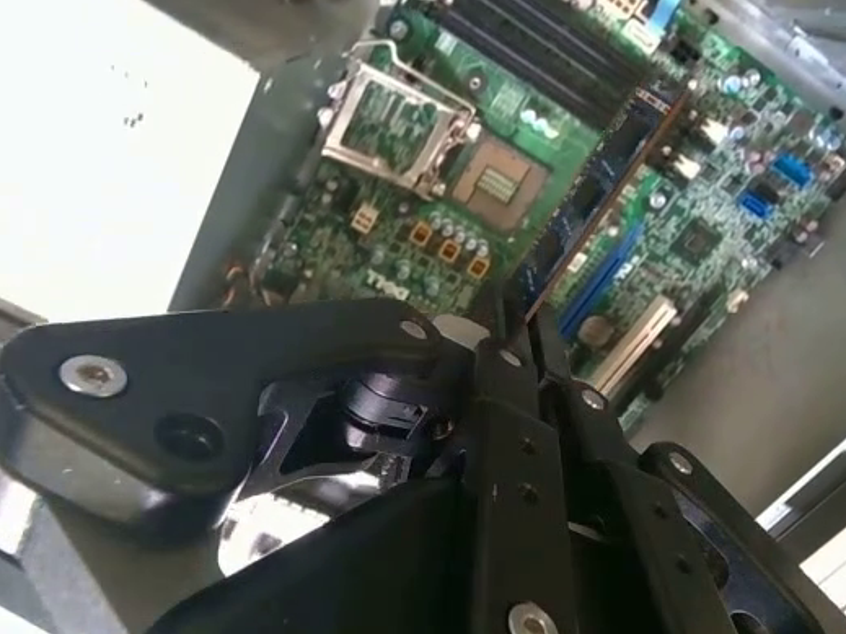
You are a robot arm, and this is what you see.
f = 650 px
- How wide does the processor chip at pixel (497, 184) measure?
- Roughly 39 mm.
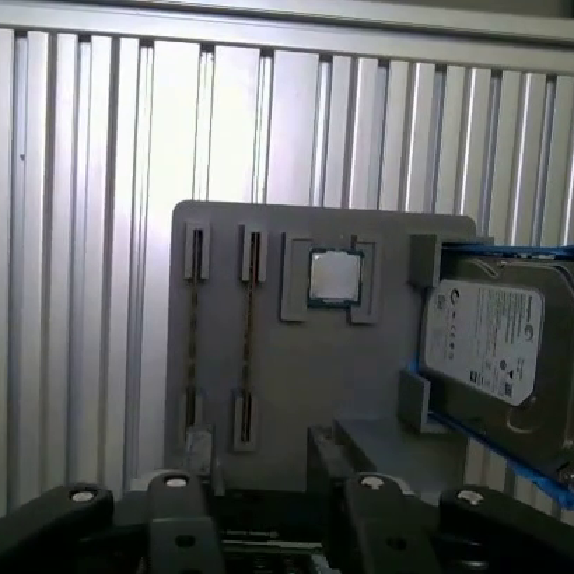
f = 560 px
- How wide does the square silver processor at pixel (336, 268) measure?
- Roughly 33 mm.
